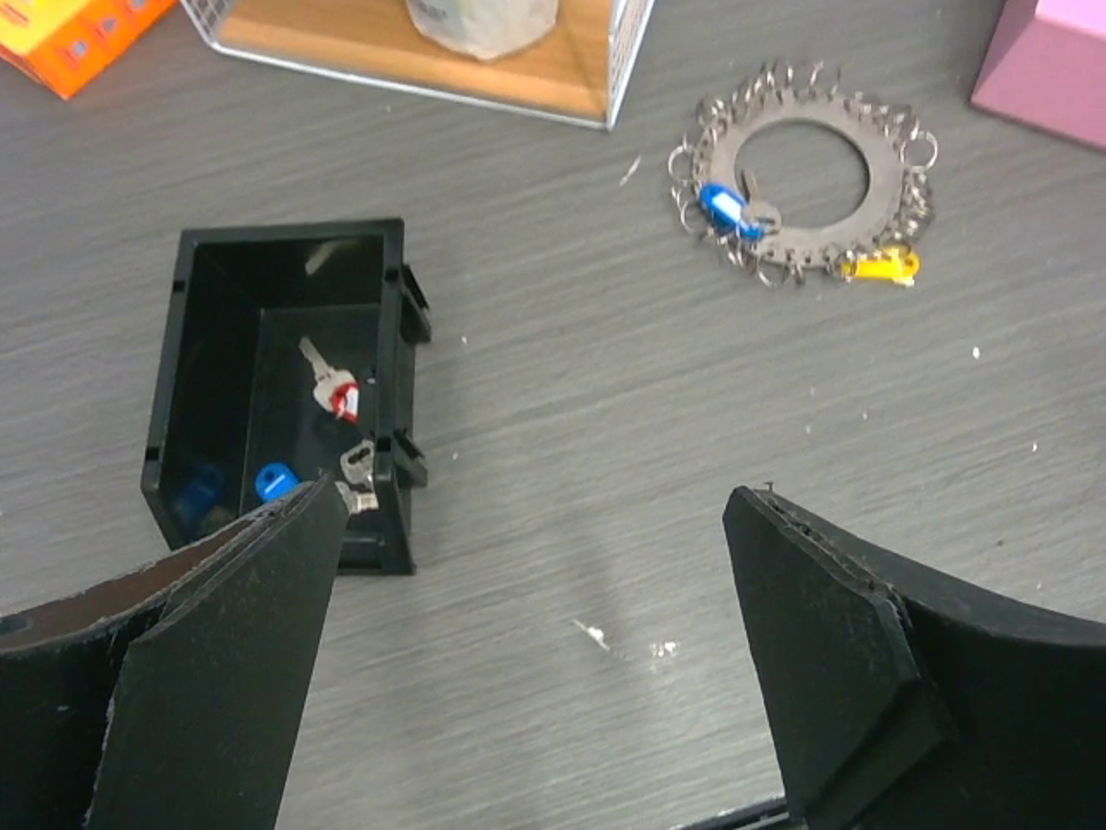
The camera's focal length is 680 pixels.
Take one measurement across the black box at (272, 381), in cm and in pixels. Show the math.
Actual size ≈ 12.6 cm
Edges: (159, 367), (411, 400)
Size in pixels = sqrt((411 - 159)^2 + (400 - 367)^2) = 254 px
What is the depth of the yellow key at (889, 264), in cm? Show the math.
Actual size ≈ 3.9 cm
Edges: (855, 260), (918, 268)
Size in pixels = sqrt((918 - 855)^2 + (268 - 260)^2) = 64 px
Distance from the camera = focal length * actual size / size in pixels = 680 * 3.9 / 64 = 41.4 cm
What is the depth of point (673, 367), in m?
0.403
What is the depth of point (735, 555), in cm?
15.6
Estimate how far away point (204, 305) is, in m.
0.359
